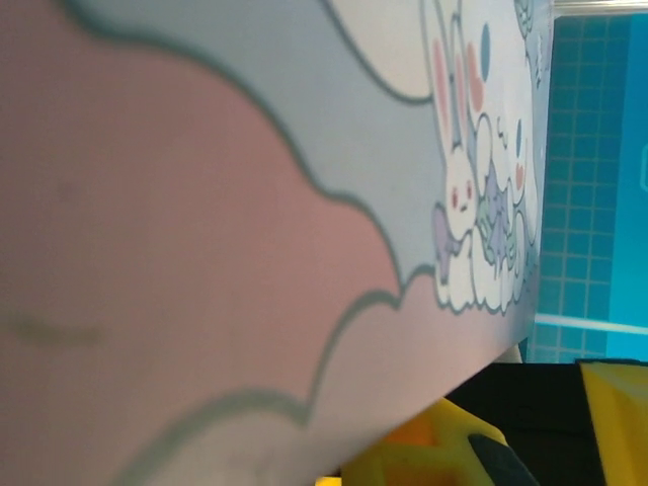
[request] need distance the surface at column 634, row 282 to the surface at column 638, row 313
(in centimeters) Format: JSON
[reply] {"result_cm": 4.5}
[request] what is distance between the surface at column 579, row 266 and the surface at column 586, row 140
(in centimeters) Format: JSON
[reply] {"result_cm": 19.7}
[request] Let me know the depth of the surface at column 579, row 266. (in centimeters) Format: JSON
[reply] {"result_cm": 59.7}
[request] What depth does the camera see the surface at column 634, row 282 at? (in centimeters) Format: JSON
[reply] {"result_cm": 57.9}
[request] Can you tell how far the surface at column 638, row 313 is from the camera? (in centimeters) Format: JSON
[reply] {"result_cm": 57.5}
[request] Does the surface at column 571, row 313 or the surface at column 380, row 411 sit farther from the camera? Format: JSON
[reply] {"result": "surface at column 571, row 313"}
[request] Give the depth of the surface at column 636, row 203 relative to the camera. (in centimeters) Format: JSON
[reply] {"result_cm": 58.5}
[request] how far apart the surface at column 571, row 313 and the surface at column 380, row 411
(in centimeters) Format: JSON
[reply] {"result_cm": 65.4}
